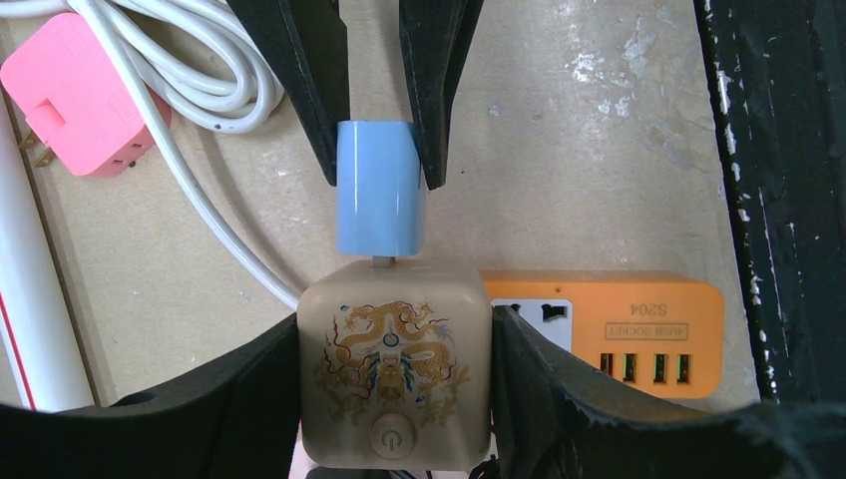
(1) Would a left-to-right scan of this photo reach the orange power strip before the pink adapter?
Solution: No.
(2) After rotating the photo 90 degrees counterclockwise, is the pink adapter lower or higher than the orange power strip?
Solution: Lower.
